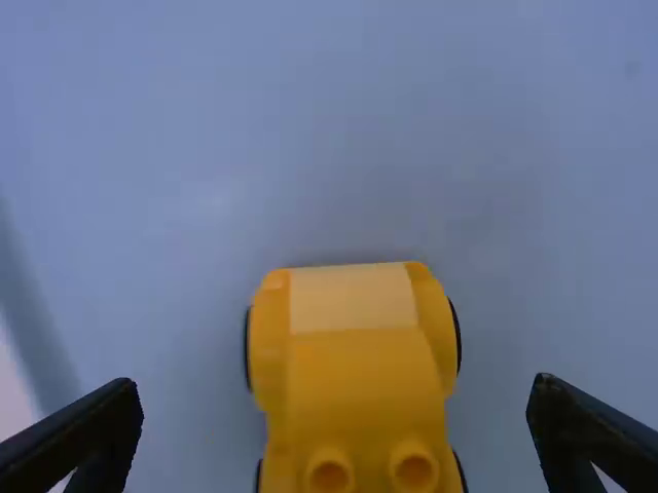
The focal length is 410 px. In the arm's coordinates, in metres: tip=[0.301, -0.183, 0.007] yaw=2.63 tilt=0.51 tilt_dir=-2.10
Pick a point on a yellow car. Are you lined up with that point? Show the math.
Yellow car: pixel (380, 420)
Where the gripper would land: (333, 398)
Offset right in the image ≈ 0.010 m
Offset up in the image ≈ -0.004 m
Image right, in the arm's axes = (cos(yaw), sin(yaw)) = (cos(2.63), sin(2.63)) = (-0.872, 0.490)
Image up, in the arm's axes = (-sin(yaw), cos(yaw)) = (-0.490, -0.872)
Move = offset right · image right + offset up · image up = 0.010 · (-0.872, 0.490) + (-0.004) · (-0.490, -0.872) = (-0.007, 0.008) m
Goal = tip + move = (0.301, -0.183) + (-0.007, 0.008) = (0.294, -0.175) m
Distance to move = √((-0.007)² + 0.008²) = 0.011 m
Lined up (within 0.02 m)? 0.011 < 0.02, so yes
